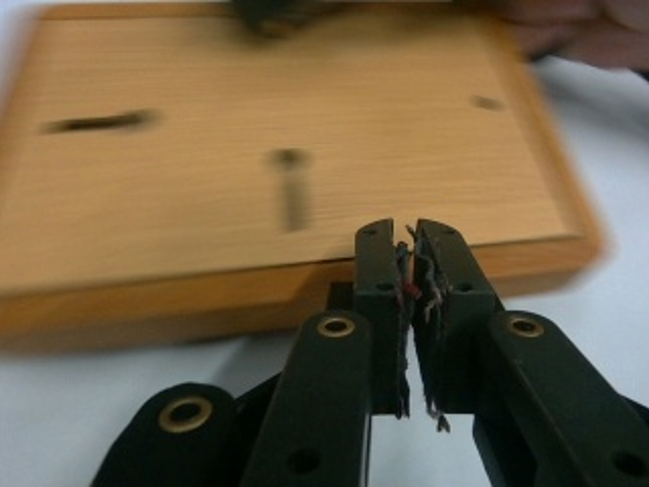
I need to know if the spot at (69, 388) is closer than 30 cm to the camera. (yes/no) yes
For the spot at (483, 295) and the spot at (323, 195), whose distance to the camera is larger? Use a full sentence. In this photo, of the spot at (483, 295) and the spot at (323, 195), the more distant one is the spot at (323, 195).
Which is closer to where the photo was taken from, the spot at (428, 445) or the spot at (439, 126)? Use a full sentence. Of the spot at (428, 445) and the spot at (439, 126), the camera is closer to the spot at (428, 445).
How far back from the lens is the spot at (240, 287), in cm? Use a full sentence. Looking through the camera, the spot at (240, 287) is about 11.6 cm away.
What's the z-distance of the spot at (203, 187) from the camera, in cm? Use a full sentence. The distance from the camera to the spot at (203, 187) is 13.0 cm.
